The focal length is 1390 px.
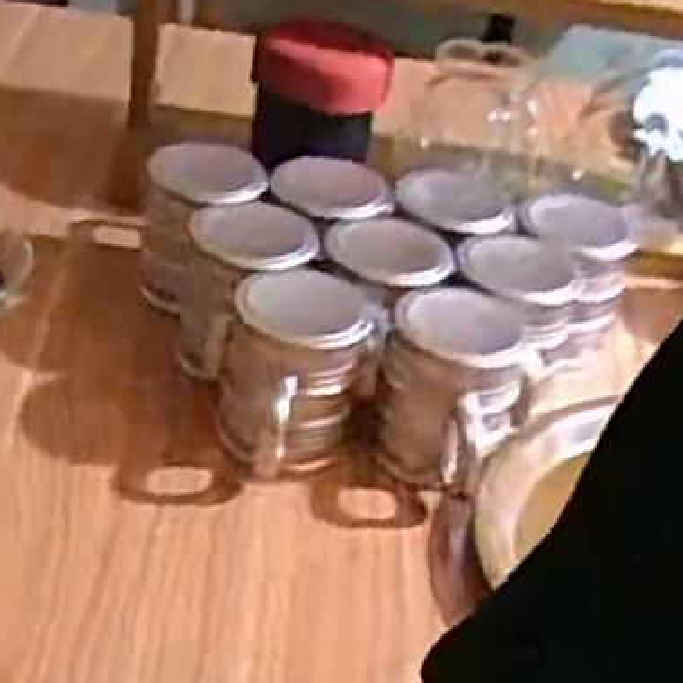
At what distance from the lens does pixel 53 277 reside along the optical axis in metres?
0.843

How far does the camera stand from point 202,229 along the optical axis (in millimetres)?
772

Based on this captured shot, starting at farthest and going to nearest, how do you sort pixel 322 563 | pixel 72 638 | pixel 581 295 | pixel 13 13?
pixel 13 13 > pixel 581 295 > pixel 322 563 > pixel 72 638

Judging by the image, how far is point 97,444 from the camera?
0.737 m

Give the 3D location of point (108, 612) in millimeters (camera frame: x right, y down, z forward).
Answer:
(-108, 125, 639)

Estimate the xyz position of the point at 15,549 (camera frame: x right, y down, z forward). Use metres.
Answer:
(-0.157, 0.100, 0.660)

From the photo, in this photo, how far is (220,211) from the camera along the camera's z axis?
2.615 ft

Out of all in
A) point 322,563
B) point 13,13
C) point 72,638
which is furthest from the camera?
point 13,13

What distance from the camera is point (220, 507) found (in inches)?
27.92

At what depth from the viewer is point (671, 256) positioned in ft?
3.123

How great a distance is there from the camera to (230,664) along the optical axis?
2.093ft

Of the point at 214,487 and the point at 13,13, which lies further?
the point at 13,13

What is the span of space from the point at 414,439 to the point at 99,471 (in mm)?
168

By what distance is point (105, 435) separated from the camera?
0.743 meters

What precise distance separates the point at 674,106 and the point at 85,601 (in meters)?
0.623

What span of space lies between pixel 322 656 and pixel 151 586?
0.086 m

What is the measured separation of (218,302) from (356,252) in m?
0.083

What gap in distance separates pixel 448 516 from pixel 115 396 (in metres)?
0.194

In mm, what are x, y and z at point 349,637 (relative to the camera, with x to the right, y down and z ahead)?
(3, 140, 667)

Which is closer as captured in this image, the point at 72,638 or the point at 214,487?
the point at 72,638

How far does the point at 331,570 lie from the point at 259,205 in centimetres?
23.0

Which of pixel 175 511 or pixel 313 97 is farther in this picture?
pixel 313 97

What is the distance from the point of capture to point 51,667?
0.605m
